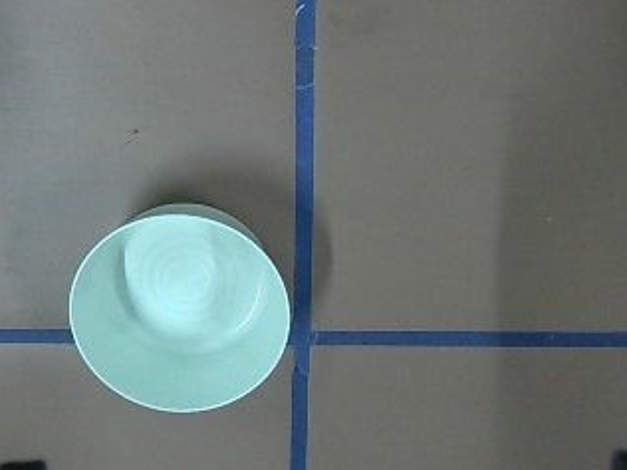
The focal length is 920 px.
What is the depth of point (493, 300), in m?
0.531
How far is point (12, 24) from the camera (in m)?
0.489
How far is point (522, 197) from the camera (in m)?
0.510
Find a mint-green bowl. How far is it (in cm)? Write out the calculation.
Location: (179, 294)
Opposite edges: (123, 227), (234, 399)
Size in the image = √((234 − 123)² + (399 − 227)²) = 205 px
True size ≈ 11.3 cm
Distance = focal length × true size / size in the image = 920 × 11.3 / 205 = 50.7 cm
